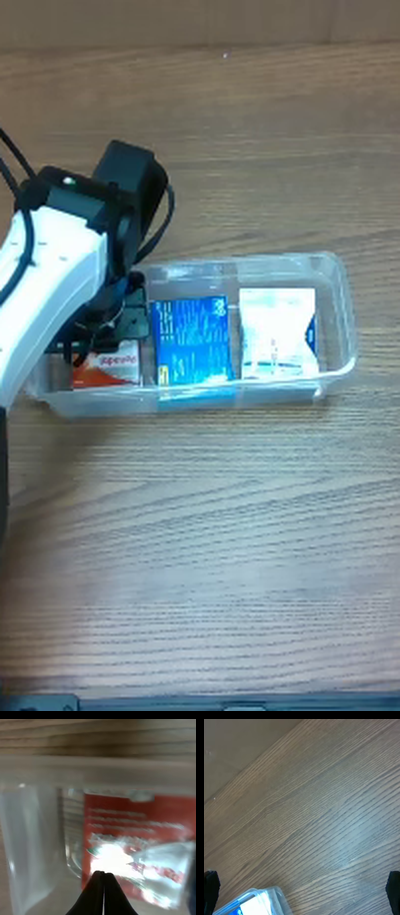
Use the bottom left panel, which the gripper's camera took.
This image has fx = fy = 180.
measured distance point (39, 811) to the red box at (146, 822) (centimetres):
9.3
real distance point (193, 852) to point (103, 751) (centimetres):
9.1
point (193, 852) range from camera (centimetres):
10.6
